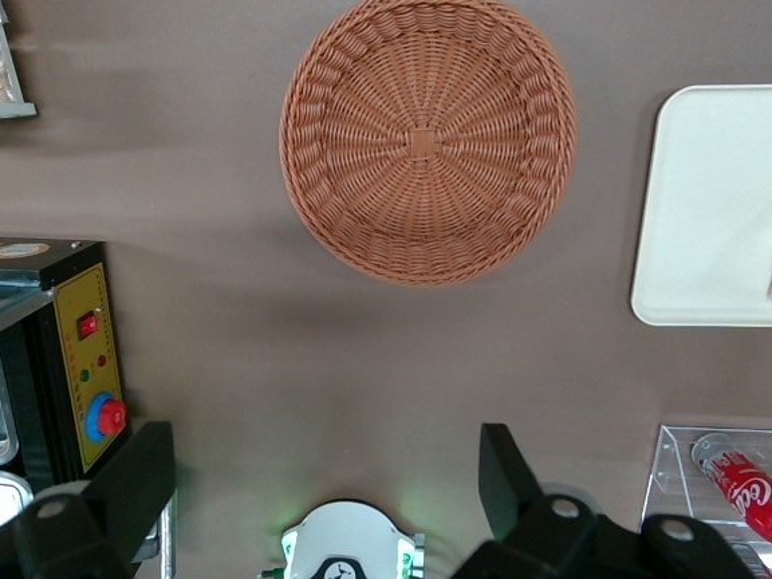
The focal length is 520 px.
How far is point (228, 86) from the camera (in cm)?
56.5
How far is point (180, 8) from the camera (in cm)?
54.5
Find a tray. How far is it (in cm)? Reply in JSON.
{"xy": [721, 176], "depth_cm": 55.5}
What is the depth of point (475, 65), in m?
0.53
